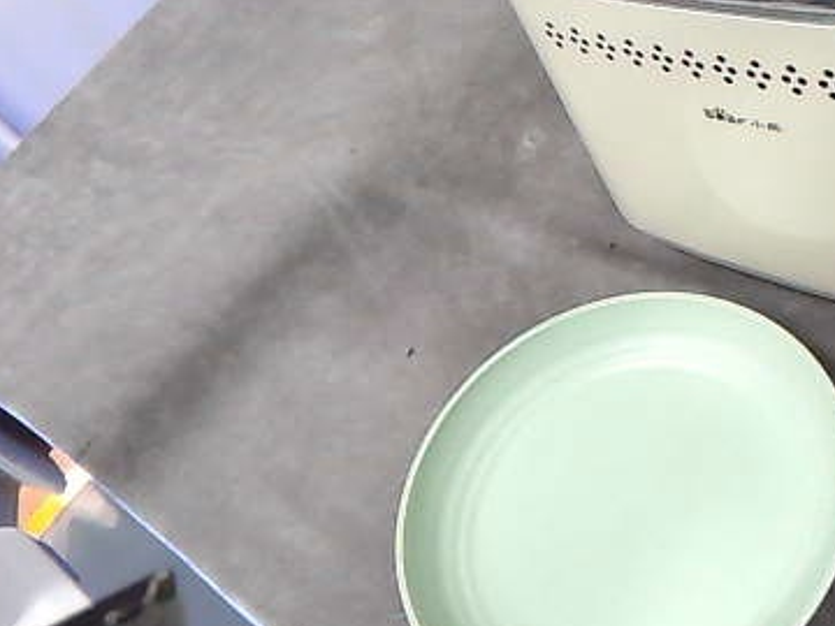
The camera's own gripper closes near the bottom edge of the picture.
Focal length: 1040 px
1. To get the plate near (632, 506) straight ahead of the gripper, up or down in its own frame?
down
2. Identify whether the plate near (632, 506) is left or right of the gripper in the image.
right
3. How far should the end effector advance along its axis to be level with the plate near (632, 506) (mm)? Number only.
282
